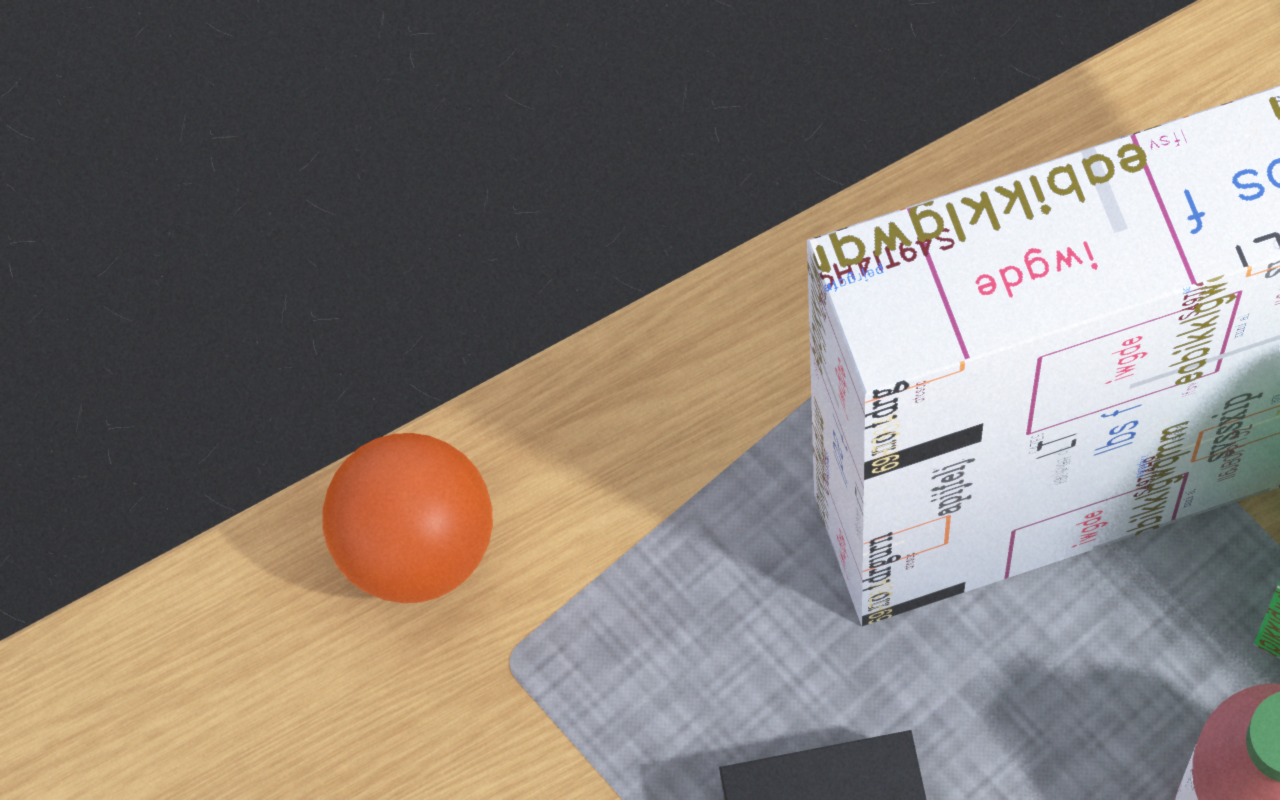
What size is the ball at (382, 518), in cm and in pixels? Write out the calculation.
True span ≈ 6.6 cm
Edge pixels: (322, 518), (492, 518)
Span in pixels = 492 − 322 = 170 px
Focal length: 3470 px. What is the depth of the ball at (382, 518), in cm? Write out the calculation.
Depth = focal length × true span ÷ span in pixels = 3470 × 6.6 ÷ 170 = 134.7 cm
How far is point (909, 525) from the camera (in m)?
1.259
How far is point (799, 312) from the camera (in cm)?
141.3
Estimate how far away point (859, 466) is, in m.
1.192
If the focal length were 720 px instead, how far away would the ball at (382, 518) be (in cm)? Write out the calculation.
Depth = focal length × true span ÷ span in pixels = 720 × 6.6 ÷ 170 = 28.0 cm
